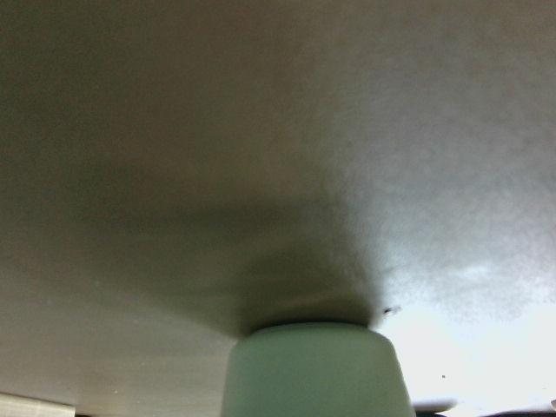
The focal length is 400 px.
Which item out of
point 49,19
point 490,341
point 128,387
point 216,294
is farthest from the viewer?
point 128,387

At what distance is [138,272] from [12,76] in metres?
0.057

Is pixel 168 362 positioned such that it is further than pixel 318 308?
Yes

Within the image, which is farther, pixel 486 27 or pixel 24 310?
pixel 24 310

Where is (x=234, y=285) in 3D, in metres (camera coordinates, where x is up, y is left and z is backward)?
(-0.020, 0.011, -0.102)

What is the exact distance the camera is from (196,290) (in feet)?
0.341

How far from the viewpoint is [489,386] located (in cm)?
27.4

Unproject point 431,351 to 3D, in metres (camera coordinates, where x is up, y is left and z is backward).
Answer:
(-0.062, -0.066, -0.173)

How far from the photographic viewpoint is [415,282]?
0.335 feet

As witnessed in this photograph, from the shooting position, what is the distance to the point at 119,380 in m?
0.224

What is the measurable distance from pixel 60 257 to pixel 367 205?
0.065 m

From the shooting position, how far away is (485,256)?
0.089 meters

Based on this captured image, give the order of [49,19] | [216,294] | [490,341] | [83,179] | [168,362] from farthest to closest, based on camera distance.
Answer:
1. [168,362]
2. [490,341]
3. [216,294]
4. [83,179]
5. [49,19]

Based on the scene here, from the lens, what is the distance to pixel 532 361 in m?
0.200

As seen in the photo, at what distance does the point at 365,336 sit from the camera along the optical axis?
4.83 inches

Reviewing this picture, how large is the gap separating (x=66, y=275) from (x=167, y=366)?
0.115 m

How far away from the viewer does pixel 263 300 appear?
0.112 metres

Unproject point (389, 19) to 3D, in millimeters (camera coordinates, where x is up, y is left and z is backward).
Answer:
(18, -11, -40)

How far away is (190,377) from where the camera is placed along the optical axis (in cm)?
22.0

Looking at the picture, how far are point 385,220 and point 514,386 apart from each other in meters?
0.282

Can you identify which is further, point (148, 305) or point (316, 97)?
point (148, 305)

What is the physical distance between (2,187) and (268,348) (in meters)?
0.083
